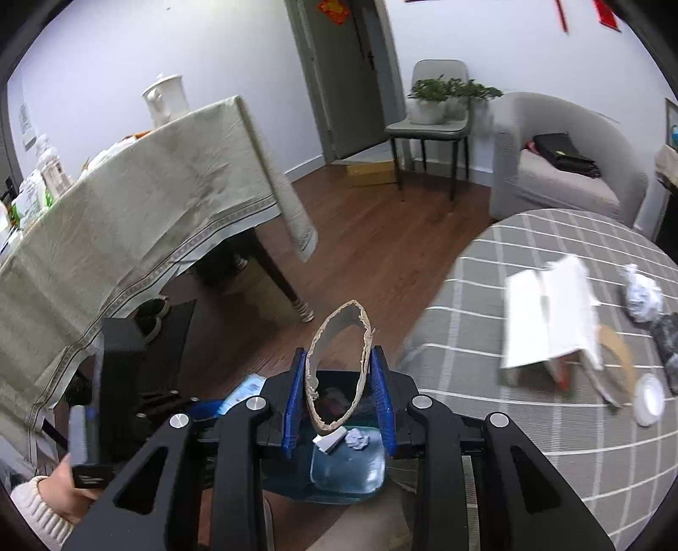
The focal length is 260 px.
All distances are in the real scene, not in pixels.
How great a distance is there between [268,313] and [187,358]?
385 millimetres

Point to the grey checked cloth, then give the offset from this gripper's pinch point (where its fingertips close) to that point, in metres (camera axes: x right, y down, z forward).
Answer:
[530,428], offset (0.111, 0.047, -0.026)

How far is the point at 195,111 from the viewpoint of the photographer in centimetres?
35.4

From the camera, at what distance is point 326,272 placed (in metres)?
1.070

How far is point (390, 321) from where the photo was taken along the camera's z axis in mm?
826

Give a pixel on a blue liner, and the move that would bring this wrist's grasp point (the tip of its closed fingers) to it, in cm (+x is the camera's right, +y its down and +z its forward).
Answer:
(348, 475), offset (2.2, 41.1, 36.8)

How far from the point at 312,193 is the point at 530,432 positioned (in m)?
1.815

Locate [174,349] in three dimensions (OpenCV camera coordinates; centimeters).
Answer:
(-68.5, 26.4, 91.3)

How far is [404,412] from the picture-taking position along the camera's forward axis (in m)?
0.074

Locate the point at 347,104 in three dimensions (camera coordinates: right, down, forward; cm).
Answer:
(9.0, -172.0, 204.1)

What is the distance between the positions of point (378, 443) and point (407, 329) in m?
0.368

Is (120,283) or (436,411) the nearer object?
(436,411)

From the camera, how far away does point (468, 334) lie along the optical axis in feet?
0.529

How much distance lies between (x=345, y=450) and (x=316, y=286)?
2.072 feet

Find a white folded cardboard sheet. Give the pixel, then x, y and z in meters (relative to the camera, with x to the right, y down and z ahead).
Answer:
(547, 314), at (0.124, 0.017, 0.117)

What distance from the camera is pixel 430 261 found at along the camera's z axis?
0.991 meters

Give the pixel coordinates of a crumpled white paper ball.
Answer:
[642, 293]

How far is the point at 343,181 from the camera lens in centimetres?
180.1

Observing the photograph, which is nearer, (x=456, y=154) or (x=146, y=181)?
(x=146, y=181)

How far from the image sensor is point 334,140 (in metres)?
2.136

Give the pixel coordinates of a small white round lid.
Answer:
(648, 399)

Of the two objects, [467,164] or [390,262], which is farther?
[467,164]

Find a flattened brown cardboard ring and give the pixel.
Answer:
[365, 352]
